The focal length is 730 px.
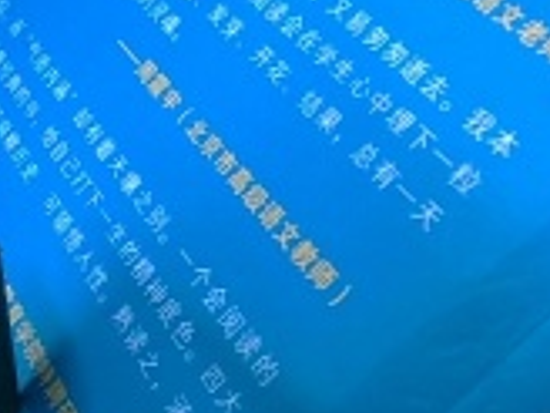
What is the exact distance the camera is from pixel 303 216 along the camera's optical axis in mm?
88

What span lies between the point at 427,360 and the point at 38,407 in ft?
0.148

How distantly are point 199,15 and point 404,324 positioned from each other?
0.057 meters

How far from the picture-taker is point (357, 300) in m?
0.081

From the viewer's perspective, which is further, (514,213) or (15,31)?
(15,31)

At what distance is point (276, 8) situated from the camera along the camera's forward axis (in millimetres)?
102

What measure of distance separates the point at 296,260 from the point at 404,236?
13 millimetres

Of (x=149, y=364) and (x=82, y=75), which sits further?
(x=82, y=75)

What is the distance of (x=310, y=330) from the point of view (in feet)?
0.271

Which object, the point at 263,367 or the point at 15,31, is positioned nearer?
the point at 263,367

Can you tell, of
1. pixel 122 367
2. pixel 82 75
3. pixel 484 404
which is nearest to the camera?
pixel 484 404

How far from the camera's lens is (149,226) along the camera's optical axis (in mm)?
99

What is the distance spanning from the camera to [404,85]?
88 millimetres

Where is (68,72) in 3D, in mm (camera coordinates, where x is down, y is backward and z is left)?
(-21, -117, 33)

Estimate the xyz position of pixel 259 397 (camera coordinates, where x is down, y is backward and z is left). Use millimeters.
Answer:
(22, -82, 2)

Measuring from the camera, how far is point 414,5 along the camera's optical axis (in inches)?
3.60

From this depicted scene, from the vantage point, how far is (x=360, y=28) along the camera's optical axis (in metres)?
0.094

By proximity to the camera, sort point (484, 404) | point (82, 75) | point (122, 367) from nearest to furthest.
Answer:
point (484, 404) → point (122, 367) → point (82, 75)

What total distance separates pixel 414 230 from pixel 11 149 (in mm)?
69

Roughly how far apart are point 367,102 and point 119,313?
42 mm

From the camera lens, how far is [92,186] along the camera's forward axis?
106 mm

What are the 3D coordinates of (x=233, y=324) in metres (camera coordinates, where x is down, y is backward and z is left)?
(0.014, -0.087, 0.005)
